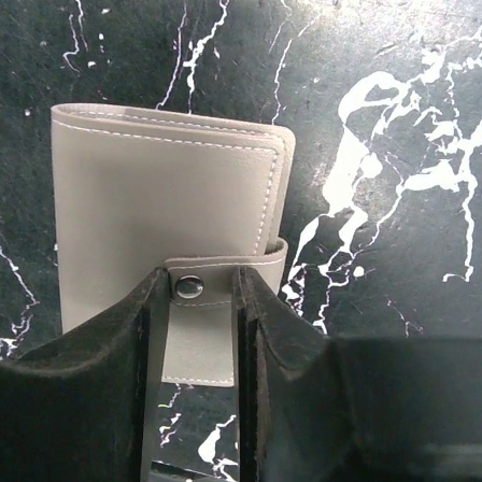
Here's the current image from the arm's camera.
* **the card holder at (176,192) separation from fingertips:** 1.2in
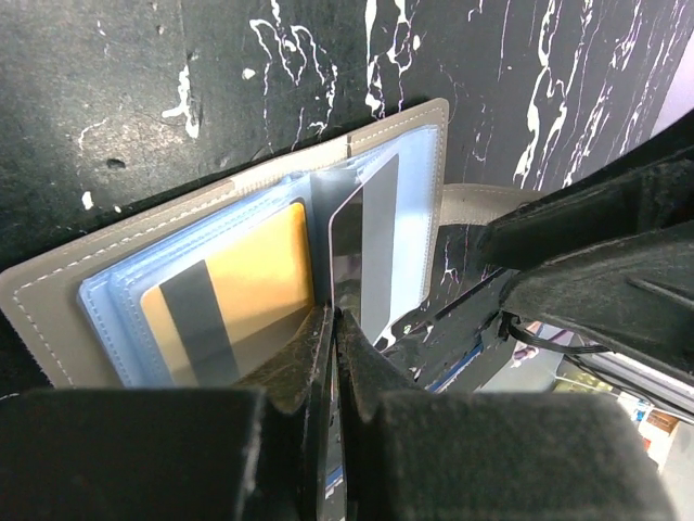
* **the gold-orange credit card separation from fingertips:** 1.8in
